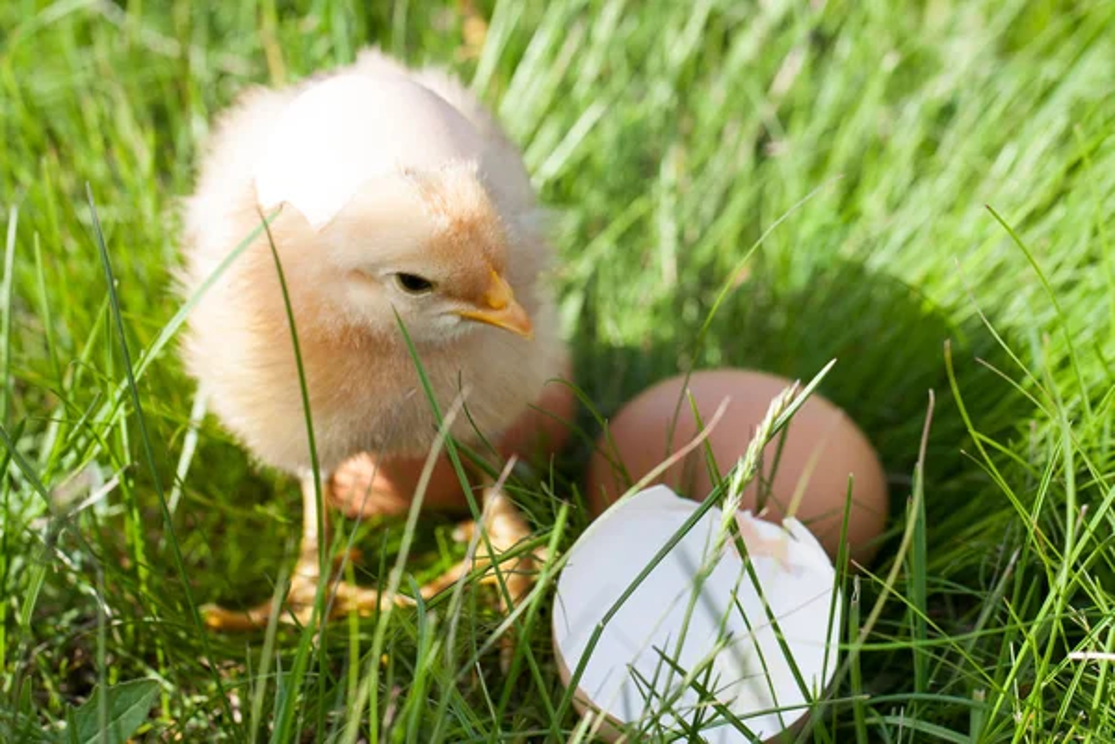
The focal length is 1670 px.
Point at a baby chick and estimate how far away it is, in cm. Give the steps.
Pixel: (365, 274)
Endpoints: (303, 620), (393, 62)
Span in pixels = sqrt((393 - 303)^2 + (620 - 62)^2) = 565 px
True span: about 9.8 cm
Distance from the camera = focal length * true span / span in pixels = 1670 * 9.8 / 565 = 29.0 cm
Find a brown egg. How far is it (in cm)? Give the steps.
Pixel: (729, 439)
Endpoints: (610, 421), (885, 488)
Span in pixels = sqrt((885 - 610)^2 + (488 - 421)^2) = 283 px
True span: about 5.4 cm
Distance from the camera = focal length * true span / span in pixels = 1670 * 5.4 / 283 = 31.9 cm
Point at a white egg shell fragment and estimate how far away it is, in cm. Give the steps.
Pixel: (357, 140)
Endpoints: (255, 172), (459, 112)
Span in pixels = sqrt((459 - 255)^2 + (172 - 112)^2) = 213 px
True span: about 3.6 cm
Distance from the camera = focal length * true span / span in pixels = 1670 * 3.6 / 213 = 28.2 cm
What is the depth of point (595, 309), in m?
0.40
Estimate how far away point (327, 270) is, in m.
0.28
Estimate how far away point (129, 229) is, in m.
0.37
